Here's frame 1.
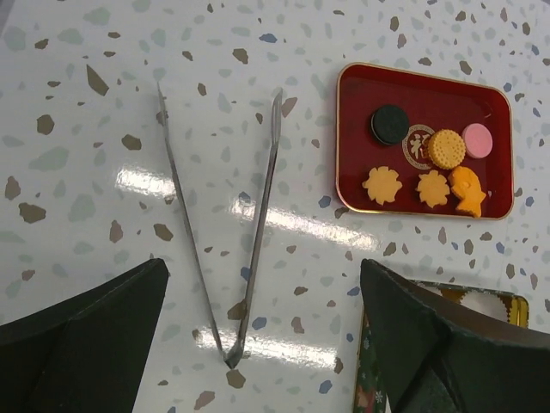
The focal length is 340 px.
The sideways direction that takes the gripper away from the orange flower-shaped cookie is left.
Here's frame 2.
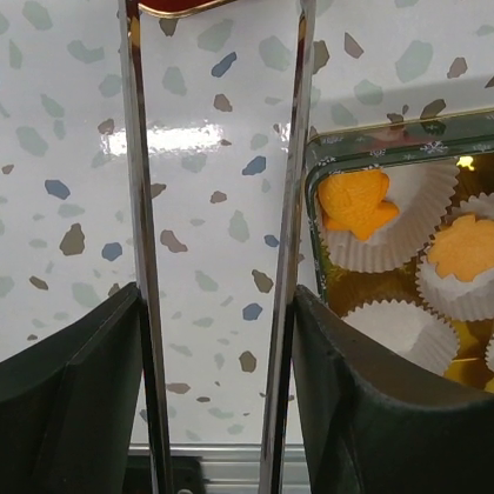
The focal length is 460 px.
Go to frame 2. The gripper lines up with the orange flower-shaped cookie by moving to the right.
